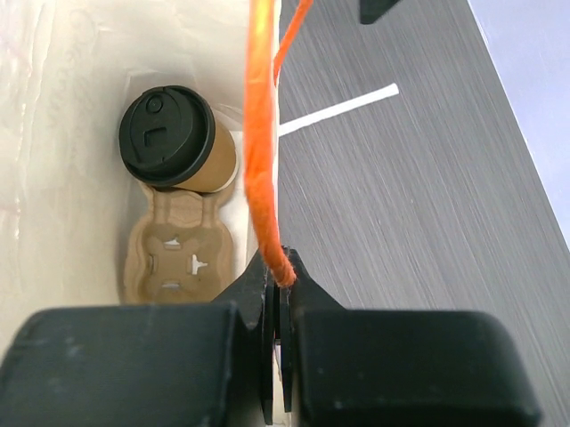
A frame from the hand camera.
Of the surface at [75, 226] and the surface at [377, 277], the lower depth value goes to the surface at [75, 226].
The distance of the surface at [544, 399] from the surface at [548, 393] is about 1.2 cm.
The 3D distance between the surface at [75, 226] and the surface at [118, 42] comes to 12.9 cm.
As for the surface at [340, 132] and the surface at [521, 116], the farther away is the surface at [521, 116].
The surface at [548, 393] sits 53.5 cm from the camera.
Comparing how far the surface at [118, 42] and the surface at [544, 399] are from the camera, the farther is the surface at [544, 399].
